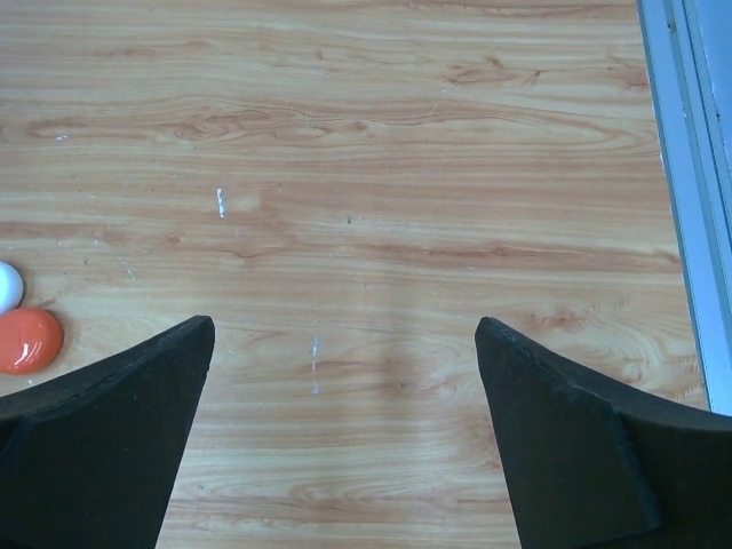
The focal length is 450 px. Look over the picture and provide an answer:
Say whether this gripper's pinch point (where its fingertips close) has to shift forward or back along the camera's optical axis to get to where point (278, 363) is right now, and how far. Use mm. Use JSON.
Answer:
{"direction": "forward", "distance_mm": 184}

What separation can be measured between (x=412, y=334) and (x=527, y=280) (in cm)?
10.2

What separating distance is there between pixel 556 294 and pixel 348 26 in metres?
0.305

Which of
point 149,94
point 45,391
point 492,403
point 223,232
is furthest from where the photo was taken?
point 149,94

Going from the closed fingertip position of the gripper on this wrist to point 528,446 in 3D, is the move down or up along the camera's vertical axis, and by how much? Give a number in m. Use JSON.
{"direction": "down", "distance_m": 0.022}

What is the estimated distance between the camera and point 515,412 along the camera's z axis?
114 millimetres

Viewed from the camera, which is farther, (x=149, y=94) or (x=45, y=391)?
(x=149, y=94)

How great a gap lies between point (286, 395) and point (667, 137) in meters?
0.407

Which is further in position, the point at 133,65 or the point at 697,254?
the point at 133,65

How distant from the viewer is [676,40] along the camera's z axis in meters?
0.440

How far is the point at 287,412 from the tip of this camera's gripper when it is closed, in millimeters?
200

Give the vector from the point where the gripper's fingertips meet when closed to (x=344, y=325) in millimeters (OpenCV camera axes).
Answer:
(-7, 22, 192)

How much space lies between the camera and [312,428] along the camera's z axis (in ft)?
1.054

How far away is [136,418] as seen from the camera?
0.100 metres

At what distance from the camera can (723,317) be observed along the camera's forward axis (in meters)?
0.360

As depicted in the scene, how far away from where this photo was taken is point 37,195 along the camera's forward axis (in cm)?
36.8

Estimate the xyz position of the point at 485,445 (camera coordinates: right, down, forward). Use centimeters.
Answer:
(8.8, 12.5, 31.9)

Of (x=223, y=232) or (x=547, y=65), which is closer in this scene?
(x=223, y=232)

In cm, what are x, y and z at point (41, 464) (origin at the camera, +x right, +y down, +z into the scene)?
(-5.2, 3.1, 7.1)

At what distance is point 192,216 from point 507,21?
0.340 metres

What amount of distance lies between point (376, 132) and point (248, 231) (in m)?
0.139

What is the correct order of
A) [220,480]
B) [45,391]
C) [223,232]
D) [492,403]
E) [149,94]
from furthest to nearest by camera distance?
[149,94] → [223,232] → [220,480] → [492,403] → [45,391]

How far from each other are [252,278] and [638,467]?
31.3 centimetres

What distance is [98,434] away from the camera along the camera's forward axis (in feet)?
0.282

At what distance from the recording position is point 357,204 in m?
0.367

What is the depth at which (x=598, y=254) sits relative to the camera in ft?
1.172

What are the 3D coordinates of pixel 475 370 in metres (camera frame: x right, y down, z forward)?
(0.084, 0.074, 0.333)
